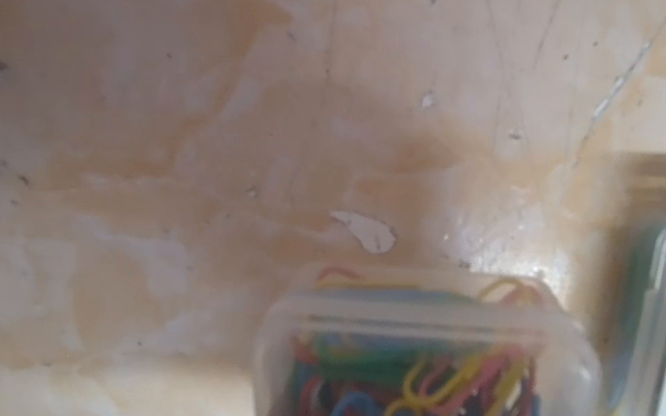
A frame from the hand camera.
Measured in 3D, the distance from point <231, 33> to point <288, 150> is 2.6 centimetres.
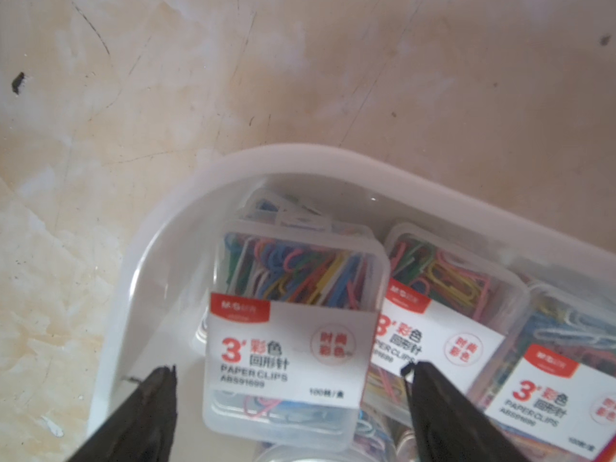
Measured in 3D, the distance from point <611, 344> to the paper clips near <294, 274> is 11.7 centimetres.
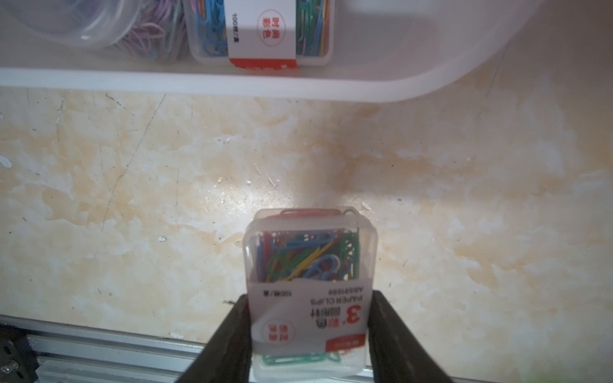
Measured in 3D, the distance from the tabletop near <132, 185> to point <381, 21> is 19.8 centimetres.
